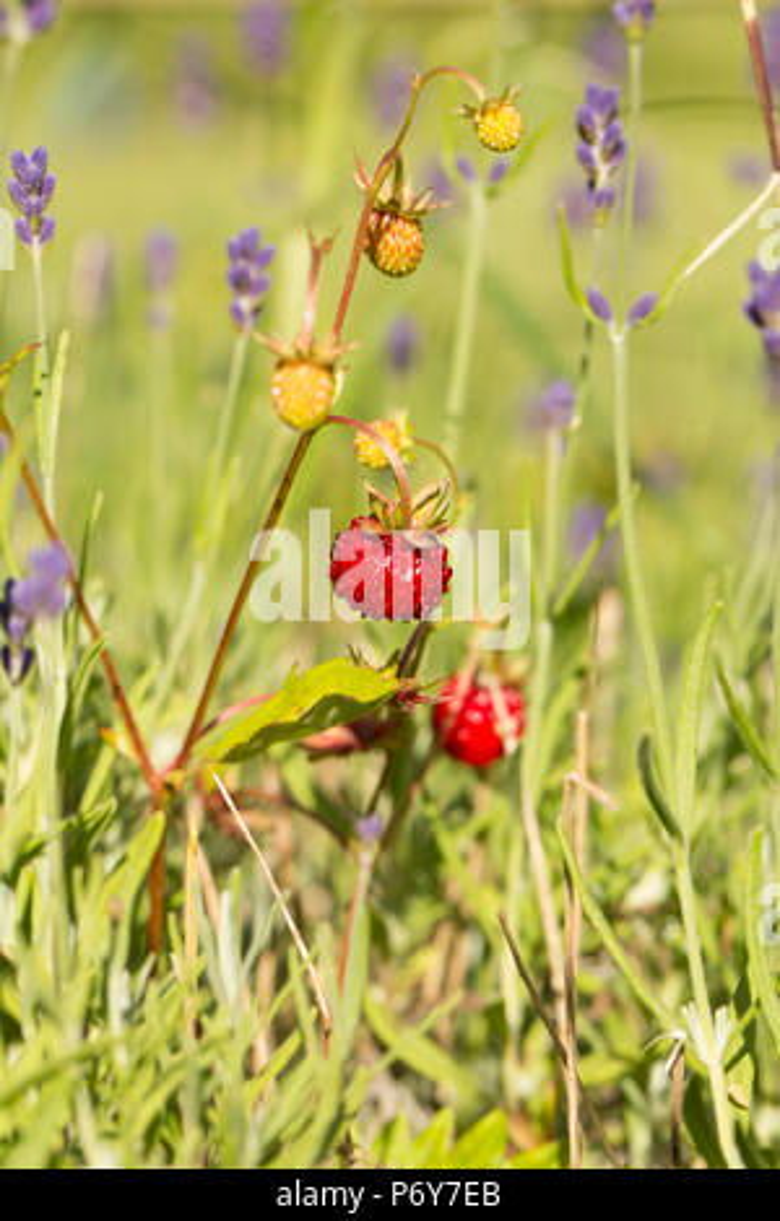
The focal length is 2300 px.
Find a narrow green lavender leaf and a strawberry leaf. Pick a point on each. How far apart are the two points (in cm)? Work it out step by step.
Narrow green lavender leaf: at (692, 720), depth ≈ 26.3 cm
Strawberry leaf: at (300, 710), depth ≈ 26.0 cm
Difference in the image plane ≈ 4.5 cm
Depth difference = 26.3 - 26.0 = 0.3 cm
Straight-line distance = √(difference in the image plane² + depth difference²) = √(4.5² + 0.3²) = 4.5 cm
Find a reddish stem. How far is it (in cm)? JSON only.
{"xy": [240, 601], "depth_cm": 25.9}
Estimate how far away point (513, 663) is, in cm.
33.2
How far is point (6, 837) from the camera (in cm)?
26.5
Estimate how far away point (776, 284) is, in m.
0.280
